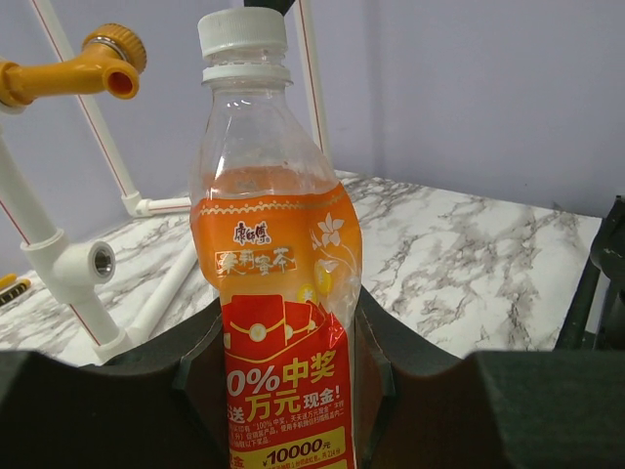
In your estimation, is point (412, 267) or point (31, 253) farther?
point (412, 267)

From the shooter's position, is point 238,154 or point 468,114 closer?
point 238,154

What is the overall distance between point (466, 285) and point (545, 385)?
456 mm

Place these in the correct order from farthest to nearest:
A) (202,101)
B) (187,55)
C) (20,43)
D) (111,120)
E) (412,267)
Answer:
(202,101), (187,55), (111,120), (20,43), (412,267)

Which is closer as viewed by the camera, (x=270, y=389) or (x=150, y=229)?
(x=270, y=389)

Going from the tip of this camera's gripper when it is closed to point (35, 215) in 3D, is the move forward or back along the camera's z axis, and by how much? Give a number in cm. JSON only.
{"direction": "forward", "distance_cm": 15.4}

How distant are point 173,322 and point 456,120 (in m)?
0.542

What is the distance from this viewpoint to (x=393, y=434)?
61mm

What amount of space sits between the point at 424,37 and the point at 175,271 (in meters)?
0.527

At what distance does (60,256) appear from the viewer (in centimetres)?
31.9

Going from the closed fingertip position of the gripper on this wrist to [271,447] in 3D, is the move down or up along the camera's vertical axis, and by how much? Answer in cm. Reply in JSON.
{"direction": "down", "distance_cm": 3.6}

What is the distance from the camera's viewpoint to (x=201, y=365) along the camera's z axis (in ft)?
0.261

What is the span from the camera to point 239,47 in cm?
11.7

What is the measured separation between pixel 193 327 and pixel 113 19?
0.738 m

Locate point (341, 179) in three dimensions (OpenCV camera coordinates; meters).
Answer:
(0.051, -0.120, 0.765)

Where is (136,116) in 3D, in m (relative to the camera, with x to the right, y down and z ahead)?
(-0.338, -0.230, 0.714)

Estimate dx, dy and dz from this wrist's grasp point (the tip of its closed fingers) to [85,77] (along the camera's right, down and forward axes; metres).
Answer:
(-0.139, -0.121, 0.091)

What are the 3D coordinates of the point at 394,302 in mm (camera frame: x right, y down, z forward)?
(92, 74, 450)

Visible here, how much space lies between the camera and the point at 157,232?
0.685 m

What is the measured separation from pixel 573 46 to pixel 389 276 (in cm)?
39.0

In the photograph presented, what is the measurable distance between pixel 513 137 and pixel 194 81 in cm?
61.5

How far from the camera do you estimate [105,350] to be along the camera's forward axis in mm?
381

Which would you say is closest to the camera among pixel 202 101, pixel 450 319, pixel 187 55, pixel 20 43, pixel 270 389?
pixel 270 389

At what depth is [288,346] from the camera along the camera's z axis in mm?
102

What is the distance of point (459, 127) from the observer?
25.48 inches

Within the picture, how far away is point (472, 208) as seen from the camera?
1.983 ft

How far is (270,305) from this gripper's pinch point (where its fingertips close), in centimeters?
4.7
